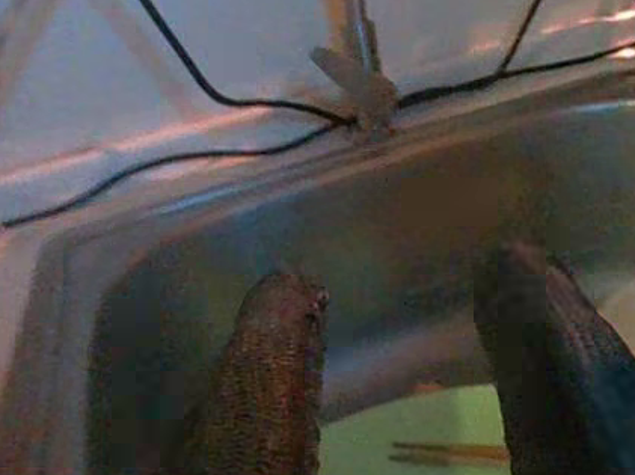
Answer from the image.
farther-by the point at <400, 29> vs the point at <386, 83>: 10 centimeters.
the point at <331, 76> range from camera: 44 centimeters.
viewer distance to the point at <325, 119>: 51 centimeters.
which farther the point at <282, 472> or the point at <398, 104>: The point at <398, 104>.
direct distance the point at <331, 76>–the point at <362, 131>: 7 centimeters.
the point at <362, 131> depth value: 49 centimeters.
